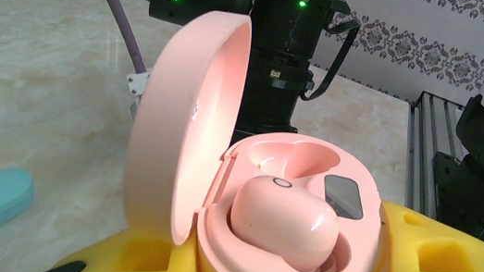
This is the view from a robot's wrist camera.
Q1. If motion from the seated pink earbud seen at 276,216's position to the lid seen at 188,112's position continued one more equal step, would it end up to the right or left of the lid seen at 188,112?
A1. left

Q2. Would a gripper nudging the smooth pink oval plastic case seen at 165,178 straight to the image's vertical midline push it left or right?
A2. right

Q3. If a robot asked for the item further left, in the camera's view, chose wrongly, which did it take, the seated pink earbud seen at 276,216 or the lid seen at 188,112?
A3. the seated pink earbud

